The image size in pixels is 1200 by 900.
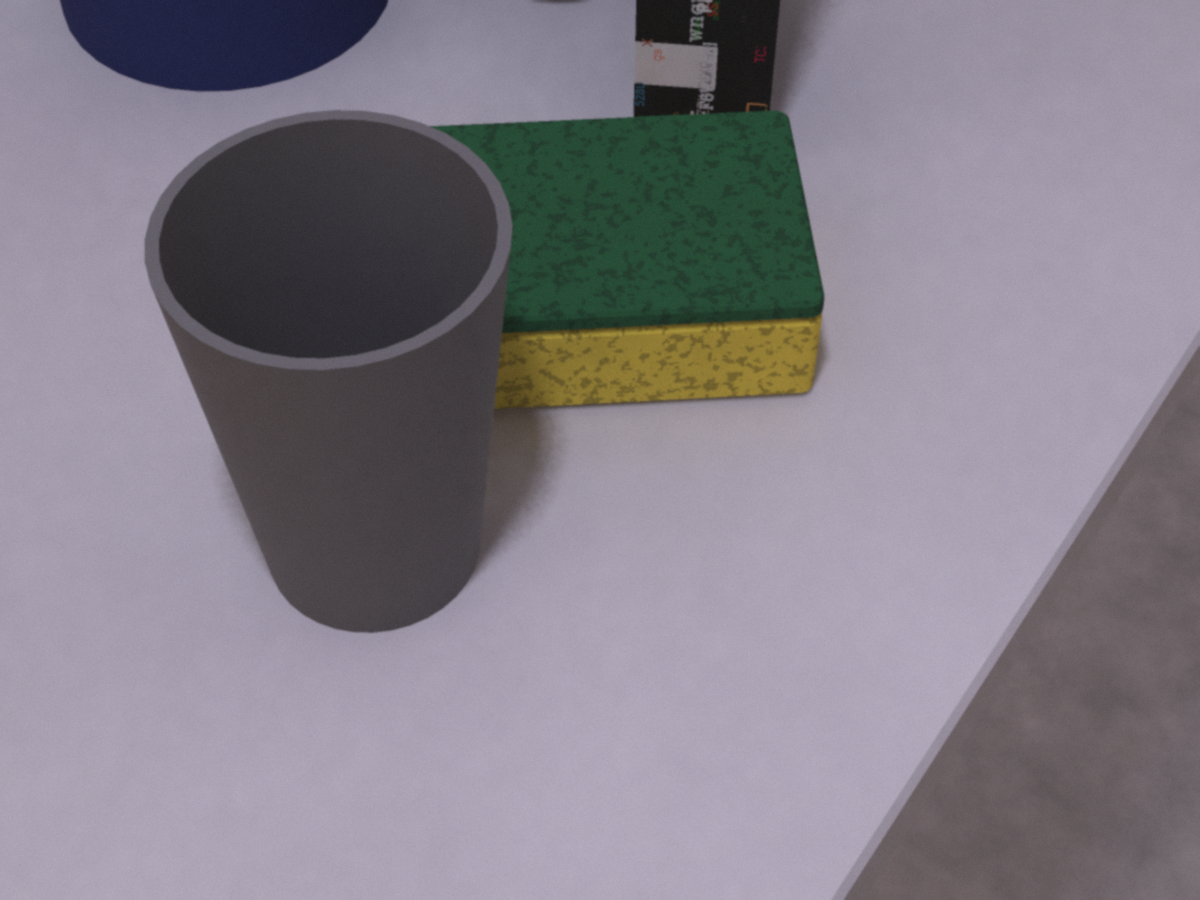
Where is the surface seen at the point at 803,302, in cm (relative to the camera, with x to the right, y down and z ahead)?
(5.2, -3.7, 49.3)

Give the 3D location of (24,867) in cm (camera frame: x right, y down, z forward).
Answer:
(-12.8, 9.3, 43.3)

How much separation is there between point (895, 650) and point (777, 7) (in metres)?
0.181

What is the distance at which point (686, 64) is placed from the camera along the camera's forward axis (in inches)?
21.62

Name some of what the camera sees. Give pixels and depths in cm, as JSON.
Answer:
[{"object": "sponge", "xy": [653, 258], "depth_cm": 50.2}]

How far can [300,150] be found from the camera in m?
0.430

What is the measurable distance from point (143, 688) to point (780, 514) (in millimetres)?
163

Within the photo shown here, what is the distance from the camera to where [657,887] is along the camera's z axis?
16.95 inches

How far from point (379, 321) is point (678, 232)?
88 mm

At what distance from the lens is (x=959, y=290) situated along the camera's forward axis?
1.790 ft

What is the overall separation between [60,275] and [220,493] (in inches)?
3.73

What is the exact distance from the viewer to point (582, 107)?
59.3 cm

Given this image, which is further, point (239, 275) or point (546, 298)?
point (546, 298)

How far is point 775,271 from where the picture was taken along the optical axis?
0.499 metres

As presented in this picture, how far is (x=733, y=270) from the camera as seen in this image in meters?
0.499

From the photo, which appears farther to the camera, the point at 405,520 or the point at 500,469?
the point at 500,469

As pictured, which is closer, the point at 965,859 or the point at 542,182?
the point at 542,182

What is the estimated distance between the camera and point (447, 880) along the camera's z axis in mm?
431
